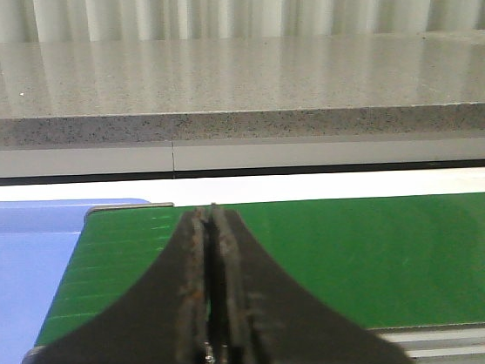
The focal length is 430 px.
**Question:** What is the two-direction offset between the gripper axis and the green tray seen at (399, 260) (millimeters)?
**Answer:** right: 138 / down: 112

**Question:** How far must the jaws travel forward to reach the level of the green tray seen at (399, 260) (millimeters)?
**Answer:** 157

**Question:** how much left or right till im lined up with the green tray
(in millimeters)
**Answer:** right: 138

